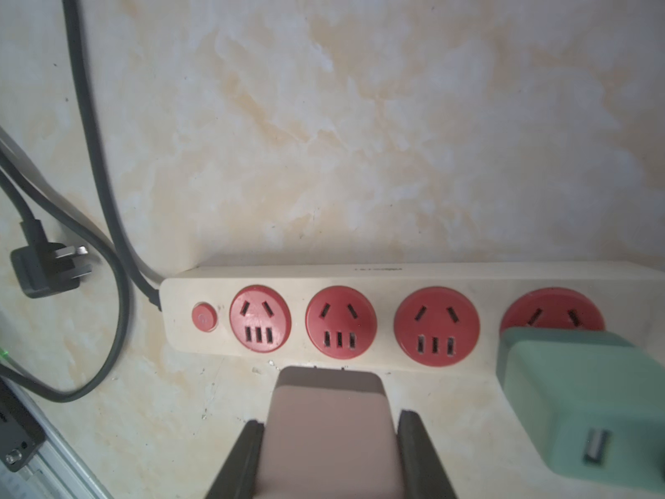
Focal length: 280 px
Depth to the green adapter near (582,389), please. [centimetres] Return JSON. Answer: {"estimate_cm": 9.5}
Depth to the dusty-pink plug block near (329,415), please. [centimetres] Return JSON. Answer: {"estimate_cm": 8.1}
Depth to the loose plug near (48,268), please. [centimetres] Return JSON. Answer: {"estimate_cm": 18.2}
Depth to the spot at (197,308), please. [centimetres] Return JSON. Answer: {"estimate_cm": 16.0}
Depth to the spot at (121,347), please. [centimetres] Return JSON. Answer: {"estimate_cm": 20.7}
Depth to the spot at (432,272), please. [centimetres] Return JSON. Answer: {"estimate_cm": 14.5}
